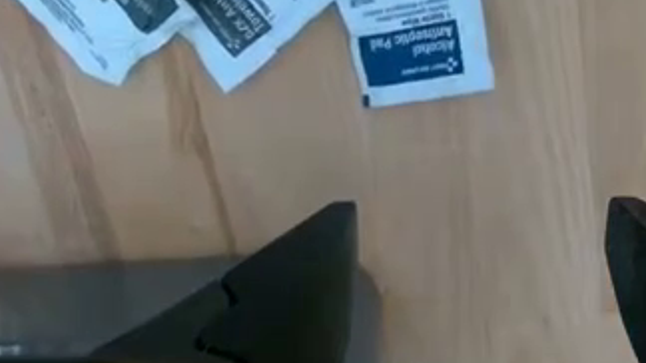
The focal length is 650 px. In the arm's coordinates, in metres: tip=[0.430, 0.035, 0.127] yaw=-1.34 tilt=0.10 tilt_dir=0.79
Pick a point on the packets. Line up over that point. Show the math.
Packets: at (419, 28)
Going straight down, the gripper lands at: (464, 77)
Offset right in the image: about -0.016 m
Offset up in the image: about 0.017 m
Image right, in the arm's axes = (cos(yaw), sin(yaw)) = (cos(-1.34), sin(-1.34)) = (0.229, -0.973)
Image up, in the arm's axes = (-sin(yaw), cos(yaw)) = (0.973, 0.229)
Move = offset right * image right + offset up * image up = -0.016 * (0.229, -0.973) + 0.017 * (0.973, 0.229) = (0.013, 0.019) m
New position = tip + move = (0.430, 0.035) + (0.013, 0.019) = (0.443, 0.054) m
Length of the move = sqrt(0.013^2 + 0.019^2) = 0.023 m
Lined up already (within 0.02 m)? 0.023 >= 0.02, so no
